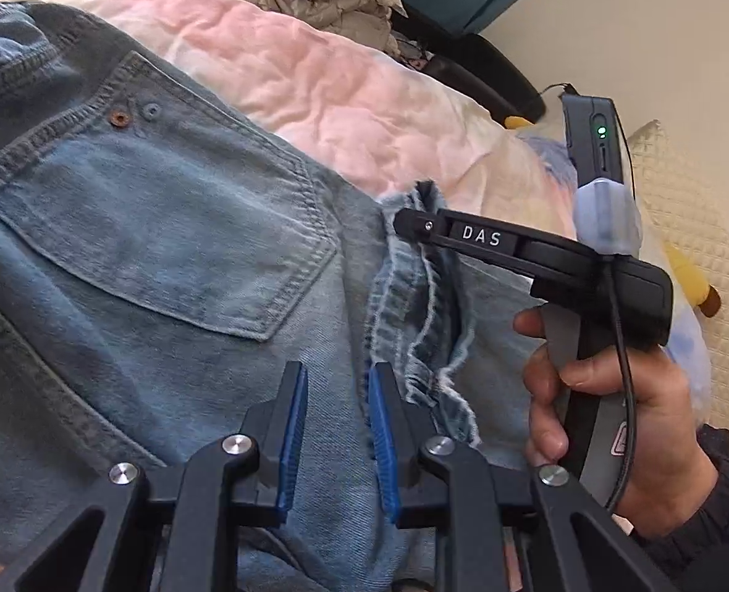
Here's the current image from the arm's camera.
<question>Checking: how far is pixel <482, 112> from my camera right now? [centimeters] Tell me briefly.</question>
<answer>Pixel <482, 112> appears at a camera distance of 68.0 centimeters.</answer>
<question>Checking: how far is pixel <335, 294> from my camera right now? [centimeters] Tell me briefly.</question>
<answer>Pixel <335, 294> appears at a camera distance of 18.7 centimeters.</answer>
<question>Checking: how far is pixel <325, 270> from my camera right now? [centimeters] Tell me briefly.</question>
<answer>Pixel <325, 270> appears at a camera distance of 19.2 centimeters.</answer>
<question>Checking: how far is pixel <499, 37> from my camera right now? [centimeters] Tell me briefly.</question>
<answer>Pixel <499, 37> appears at a camera distance of 145.1 centimeters.</answer>
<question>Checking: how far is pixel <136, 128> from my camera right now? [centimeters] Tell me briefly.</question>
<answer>Pixel <136, 128> appears at a camera distance of 16.5 centimeters.</answer>
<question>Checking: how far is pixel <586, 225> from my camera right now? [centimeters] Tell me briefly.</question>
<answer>Pixel <586, 225> appears at a camera distance of 14.2 centimeters.</answer>
